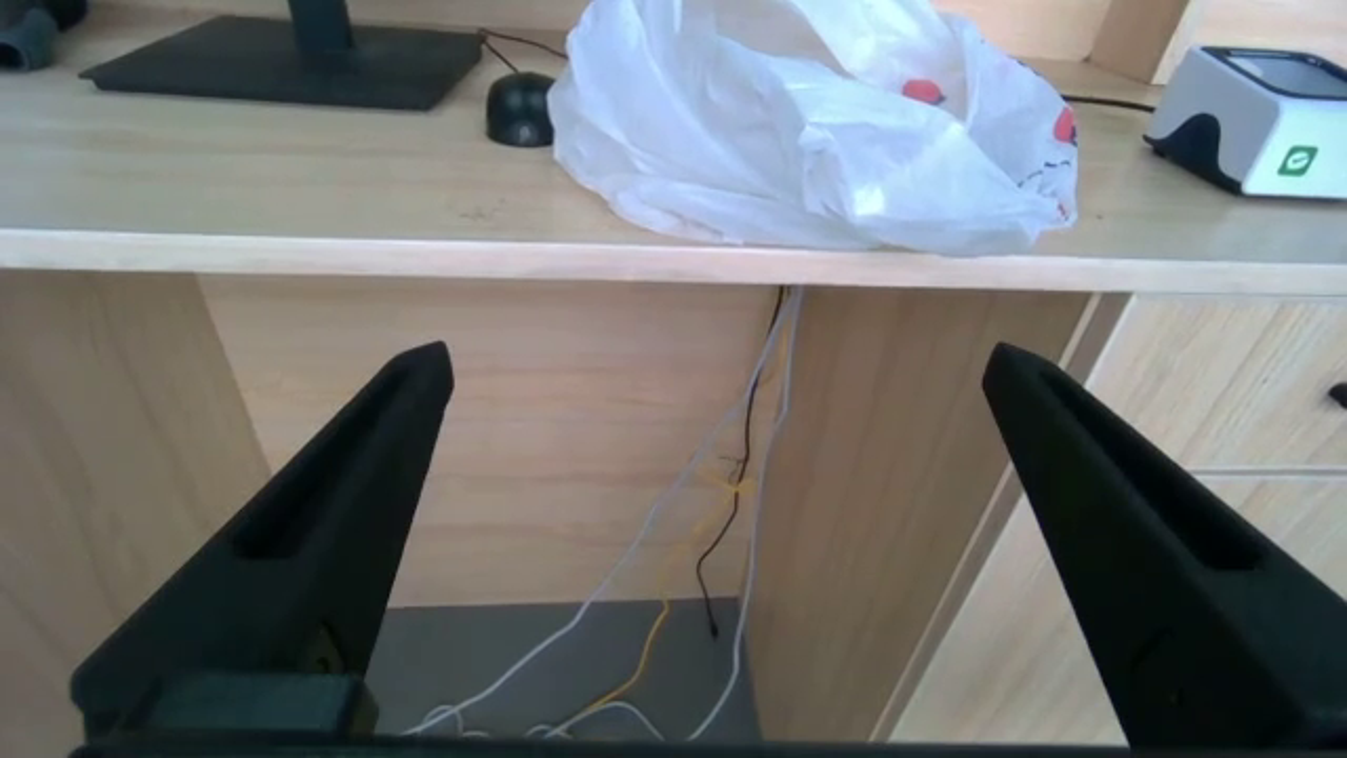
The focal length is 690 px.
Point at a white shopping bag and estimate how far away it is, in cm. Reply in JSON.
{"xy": [811, 116], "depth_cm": 28.9}
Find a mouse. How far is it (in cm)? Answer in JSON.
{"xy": [520, 106], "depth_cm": 41.6}
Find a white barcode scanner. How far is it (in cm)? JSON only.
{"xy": [1253, 116], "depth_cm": 40.5}
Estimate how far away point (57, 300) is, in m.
0.60
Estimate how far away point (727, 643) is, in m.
1.09
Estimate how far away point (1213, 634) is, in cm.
7.5
